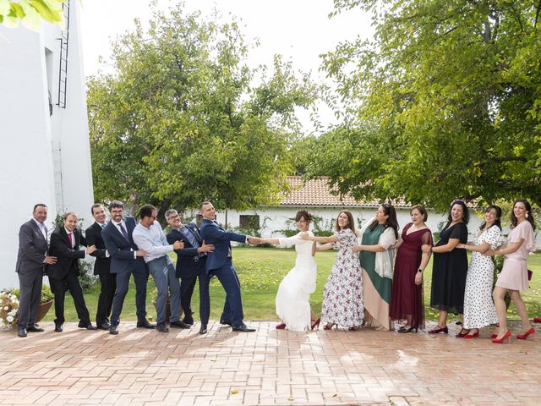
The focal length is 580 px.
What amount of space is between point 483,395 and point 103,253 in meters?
5.86

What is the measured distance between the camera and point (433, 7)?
33.8 feet

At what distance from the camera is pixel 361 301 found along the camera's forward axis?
924 cm

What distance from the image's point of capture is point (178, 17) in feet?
68.0

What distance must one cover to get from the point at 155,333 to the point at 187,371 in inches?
90.1

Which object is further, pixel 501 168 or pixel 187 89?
pixel 187 89

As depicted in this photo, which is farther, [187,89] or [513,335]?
[187,89]

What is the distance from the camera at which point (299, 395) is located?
592 centimetres

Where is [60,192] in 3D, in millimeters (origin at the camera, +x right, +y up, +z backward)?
(-5382, 271, -14961)

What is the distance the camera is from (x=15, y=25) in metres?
3.79

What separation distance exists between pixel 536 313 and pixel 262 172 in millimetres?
10623

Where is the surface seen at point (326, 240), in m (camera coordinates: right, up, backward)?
(0.90, -0.60, -9.32)

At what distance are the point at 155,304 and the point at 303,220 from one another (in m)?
2.76

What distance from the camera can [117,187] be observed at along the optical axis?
2019cm

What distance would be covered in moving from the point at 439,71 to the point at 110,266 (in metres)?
6.43

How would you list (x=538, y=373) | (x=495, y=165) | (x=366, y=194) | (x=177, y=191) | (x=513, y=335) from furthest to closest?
(x=177, y=191) → (x=366, y=194) → (x=495, y=165) → (x=513, y=335) → (x=538, y=373)

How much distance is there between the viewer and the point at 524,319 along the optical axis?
8594mm

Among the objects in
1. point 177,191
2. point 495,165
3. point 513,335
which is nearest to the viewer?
point 513,335

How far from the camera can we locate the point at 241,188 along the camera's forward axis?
19812 millimetres

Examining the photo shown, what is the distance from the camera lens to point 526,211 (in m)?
8.45

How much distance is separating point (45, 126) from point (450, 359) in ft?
32.2

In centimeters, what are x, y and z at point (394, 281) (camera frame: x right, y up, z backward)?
(194, -123, -916)

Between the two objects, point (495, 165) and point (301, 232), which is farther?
point (495, 165)
